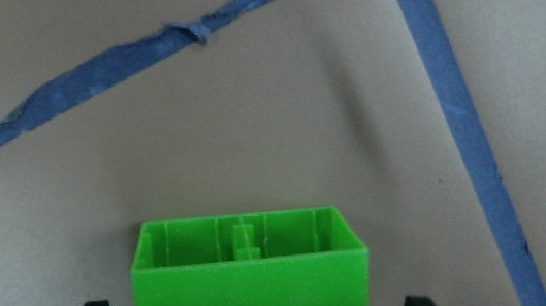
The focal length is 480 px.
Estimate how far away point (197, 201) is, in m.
0.15
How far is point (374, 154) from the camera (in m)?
0.15
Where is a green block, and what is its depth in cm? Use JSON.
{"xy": [248, 297], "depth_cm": 12.6}
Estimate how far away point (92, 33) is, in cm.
14.0
